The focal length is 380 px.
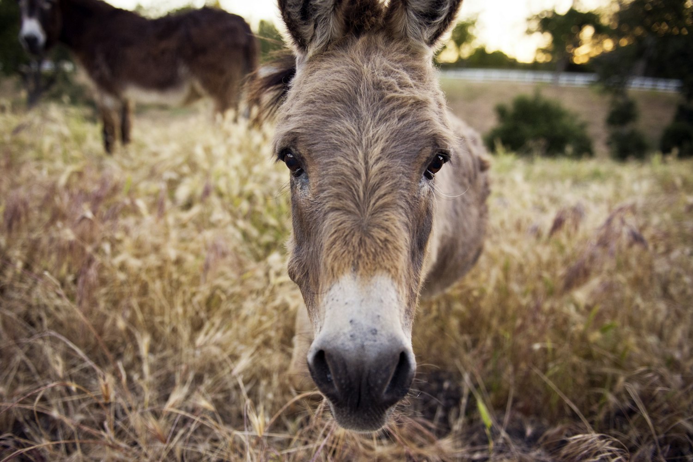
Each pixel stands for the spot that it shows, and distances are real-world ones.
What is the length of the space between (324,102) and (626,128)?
32.4 m

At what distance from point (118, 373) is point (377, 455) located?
1829 mm

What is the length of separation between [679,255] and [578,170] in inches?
281

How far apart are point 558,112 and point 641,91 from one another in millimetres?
14809

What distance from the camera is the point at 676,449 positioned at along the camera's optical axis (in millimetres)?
2459

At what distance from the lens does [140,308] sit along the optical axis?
9.75 feet

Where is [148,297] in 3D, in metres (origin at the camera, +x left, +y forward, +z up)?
(1.52, 2.90, -0.51)

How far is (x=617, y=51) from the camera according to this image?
71.9 ft

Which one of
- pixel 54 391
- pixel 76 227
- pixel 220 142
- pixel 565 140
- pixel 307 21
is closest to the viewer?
pixel 307 21

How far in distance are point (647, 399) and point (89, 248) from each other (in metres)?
4.27

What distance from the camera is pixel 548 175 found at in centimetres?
968

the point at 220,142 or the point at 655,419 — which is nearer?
the point at 655,419

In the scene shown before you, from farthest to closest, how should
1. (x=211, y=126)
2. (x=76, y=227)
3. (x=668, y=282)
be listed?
(x=211, y=126) → (x=668, y=282) → (x=76, y=227)

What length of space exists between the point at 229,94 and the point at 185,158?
310 cm

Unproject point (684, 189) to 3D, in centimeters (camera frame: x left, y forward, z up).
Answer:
(-605, 676, 74)

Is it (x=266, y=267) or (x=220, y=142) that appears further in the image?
(x=220, y=142)

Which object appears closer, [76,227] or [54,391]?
[54,391]

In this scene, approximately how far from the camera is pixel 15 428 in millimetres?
2311

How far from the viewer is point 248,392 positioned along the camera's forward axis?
8.62 feet

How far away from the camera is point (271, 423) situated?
2279 mm

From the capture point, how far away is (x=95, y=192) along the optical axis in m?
3.45

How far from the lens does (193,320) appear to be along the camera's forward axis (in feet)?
9.68

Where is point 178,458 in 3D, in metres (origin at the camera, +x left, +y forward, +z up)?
(0.89, 2.00, -1.20)
